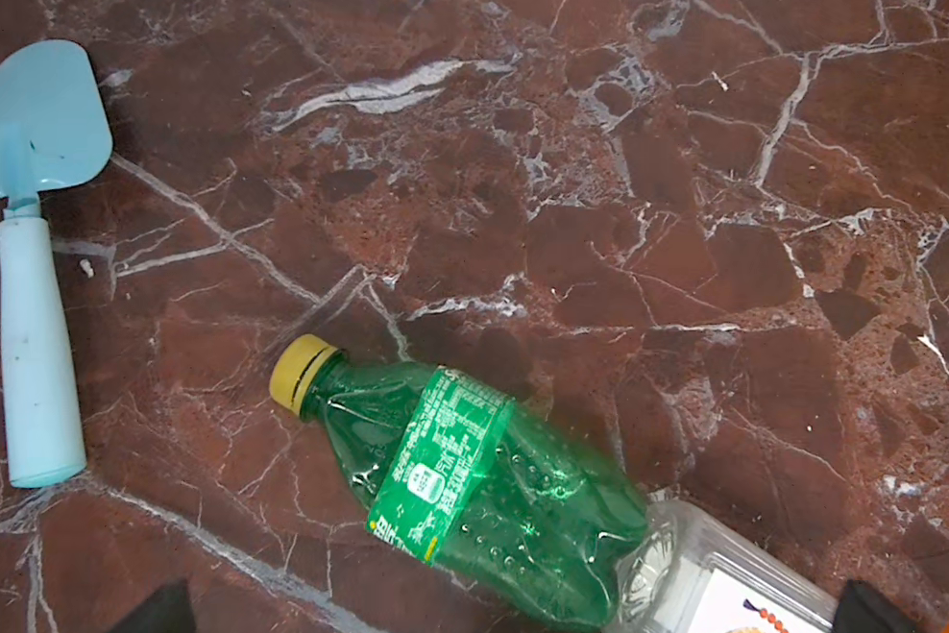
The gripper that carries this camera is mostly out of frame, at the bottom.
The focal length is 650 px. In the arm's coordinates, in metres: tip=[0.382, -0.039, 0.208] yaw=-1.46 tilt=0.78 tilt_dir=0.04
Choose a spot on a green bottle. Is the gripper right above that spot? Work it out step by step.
Green bottle: at (481, 491)
Spot straight below the gripper: (478, 535)
Offset right in the image ≈ 0.001 m
Offset up in the image ≈ 0.016 m
Image right, in the arm's axes = (cos(yaw), sin(yaw)) = (cos(-1.46), sin(-1.46)) = (0.111, -0.994)
Image up, in the arm's axes = (-sin(yaw), cos(yaw)) = (0.994, 0.111)
Move = offset right * image right + offset up * image up = 0.001 * (0.111, -0.994) + 0.016 * (0.994, 0.111) = (0.016, 0.001) m
Target = tip + move = (0.382, -0.039) + (0.016, 0.001) = (0.398, -0.038) m
Length of the move = sqrt(0.016^2 + 0.001^2) = 0.016 m
Lined up (within 0.02 m)? 0.016 < 0.02, so yes
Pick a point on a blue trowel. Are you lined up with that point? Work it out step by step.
Blue trowel: at (33, 143)
Spot straight below the gripper: (478, 535)
Offset right in the image ≈ -0.195 m
Offset up in the image ≈ 0.150 m
Image right, in the arm's axes = (cos(yaw), sin(yaw)) = (cos(-1.46), sin(-1.46)) = (0.111, -0.994)
Image up, in the arm's axes = (-sin(yaw), cos(yaw)) = (0.994, 0.111)
Move = offset right * image right + offset up * image up = -0.195 * (0.111, -0.994) + 0.150 * (0.994, 0.111) = (0.127, 0.210) m
Target = tip + move = (0.382, -0.039) + (0.127, 0.210) = (0.509, 0.171) m
Length of the move = sqrt(0.127^2 + 0.210^2) = 0.245 m
Lined up (within 0.02 m)? 0.245 >= 0.02, so no
